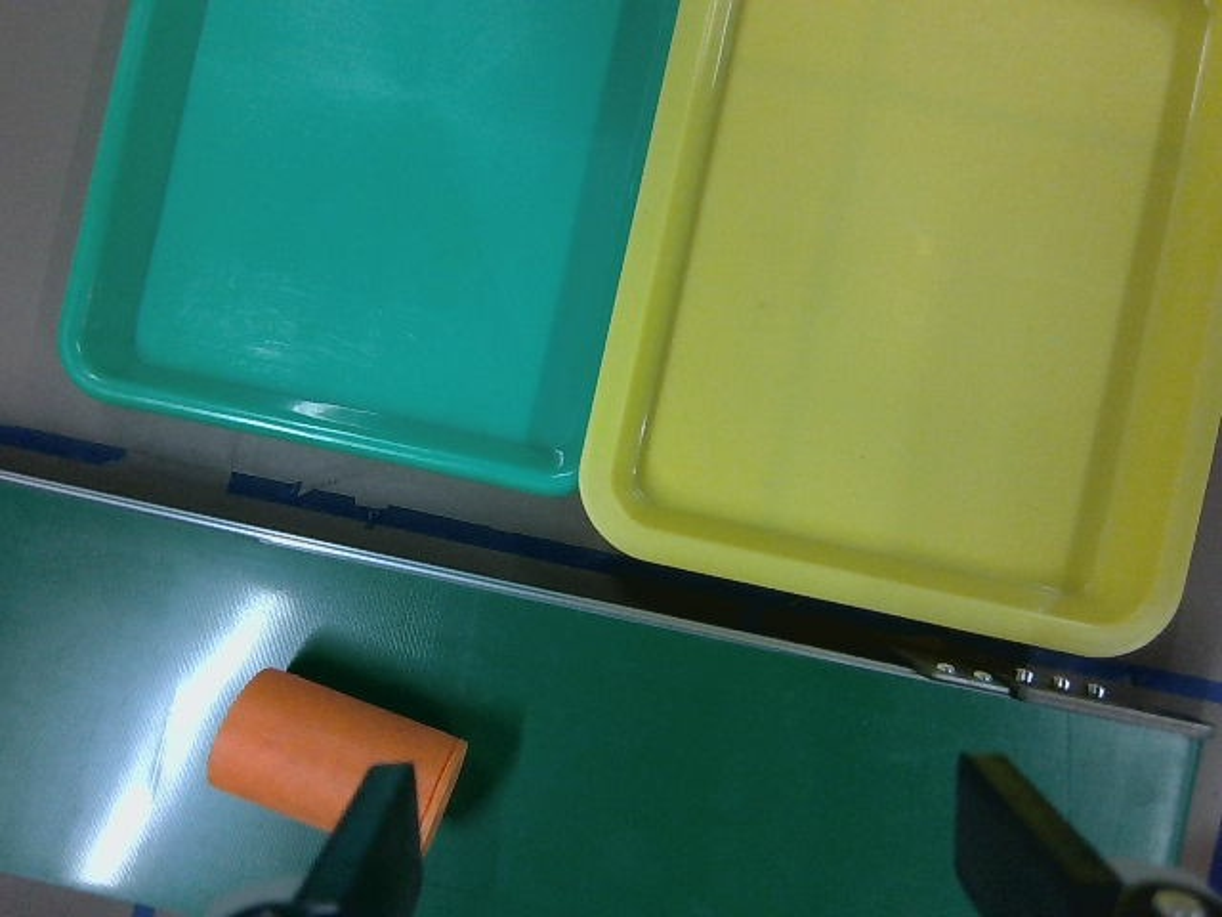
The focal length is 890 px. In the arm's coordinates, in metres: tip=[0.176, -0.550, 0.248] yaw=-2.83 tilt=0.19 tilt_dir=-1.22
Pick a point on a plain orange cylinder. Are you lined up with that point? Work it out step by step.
Plain orange cylinder: at (294, 749)
Where the gripper would land: (653, 647)
Gap right in the image ≈ -0.128 m
Gap up in the image ≈ -0.030 m
Image right, in the arm's axes = (cos(yaw), sin(yaw)) = (cos(-2.83), sin(-2.83)) = (-0.952, -0.307)
Image up, in the arm's axes = (-sin(yaw), cos(yaw)) = (0.307, -0.952)
Move = gap right * image right + gap up * image up = -0.128 * (-0.952, -0.307) + (-0.030) * (0.307, -0.952) = (0.113, 0.068) m
Goal = tip + move = (0.176, -0.550) + (0.113, 0.068) = (0.289, -0.482) m
Distance to move = sqrt(0.113^2 + 0.068^2) = 0.132 m
Lined up (within 0.02 m)? 0.132 >= 0.02, so no
